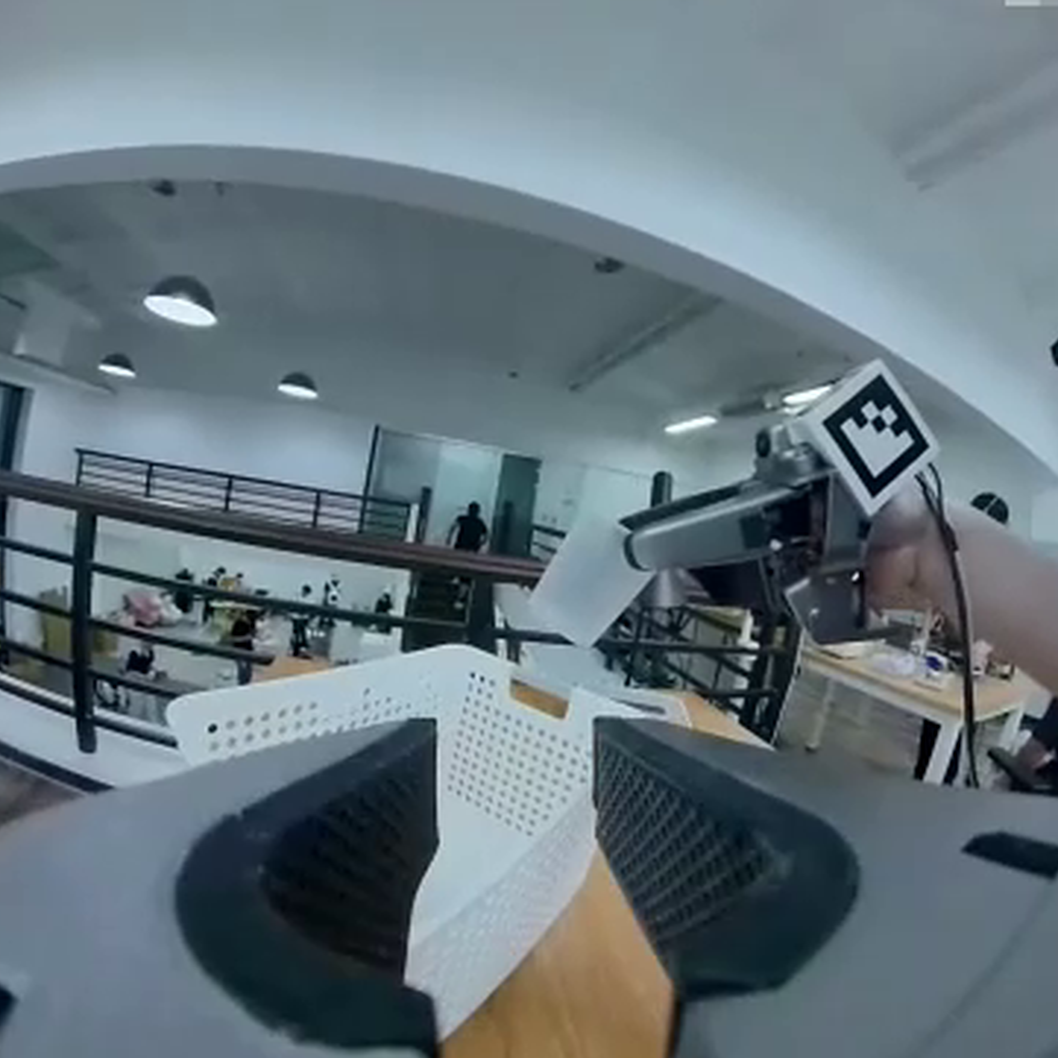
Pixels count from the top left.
The cup is roughly 0.055 meters across.
Of the two, the basket and the cup, the farther is the basket.
The Euclidean distance from the cup near (581, 581) to the basket near (502, 786) measures 0.342 meters.
